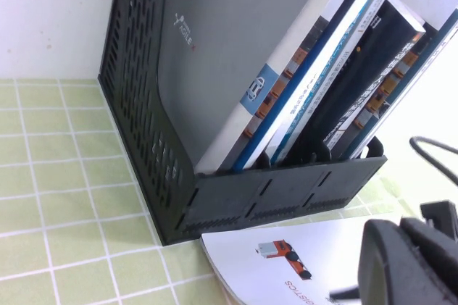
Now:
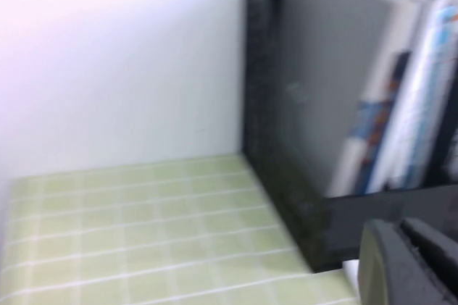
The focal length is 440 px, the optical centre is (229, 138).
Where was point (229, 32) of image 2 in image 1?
out of view
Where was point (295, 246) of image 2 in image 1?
[149, 211]
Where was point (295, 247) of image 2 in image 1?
[149, 212]
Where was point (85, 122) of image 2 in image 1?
out of view
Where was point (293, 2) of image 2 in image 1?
out of view
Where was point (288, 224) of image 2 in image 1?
[146, 184]
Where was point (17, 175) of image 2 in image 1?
out of view
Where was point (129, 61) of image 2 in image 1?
out of view
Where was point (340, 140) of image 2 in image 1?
[223, 104]
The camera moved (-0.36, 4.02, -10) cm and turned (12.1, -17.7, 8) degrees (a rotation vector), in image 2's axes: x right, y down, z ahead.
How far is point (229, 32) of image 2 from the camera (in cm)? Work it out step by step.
In image 1: out of view, so can't triangulate
Estimated depth ≈ 62.2 cm
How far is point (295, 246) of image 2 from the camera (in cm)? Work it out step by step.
In image 1: (149, 211)
Lens distortion: small
Without the rotation = (149, 211) rotated by (-12.1, 17.7, -8) degrees = (304, 313)
Parallax in y = 313 − 246 = 67 px
Pixels from centre = 313 − 138 = 175 px
Depth = (focal length × move down − pixels from centre × move ahead) ÷ parallax = (440 × 4.02 − 175 × (-10)) ÷ 67 = (1768.8 − (-1750)) ÷ 67 = 3518.8 ÷ 67 = 52.5 cm
